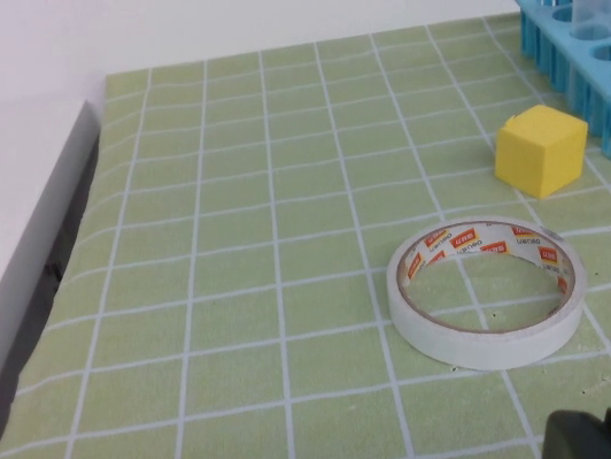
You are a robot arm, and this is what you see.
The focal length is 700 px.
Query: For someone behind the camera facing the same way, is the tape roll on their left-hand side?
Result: No.
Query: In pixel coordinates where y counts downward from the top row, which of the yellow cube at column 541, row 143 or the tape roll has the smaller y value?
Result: The yellow cube.
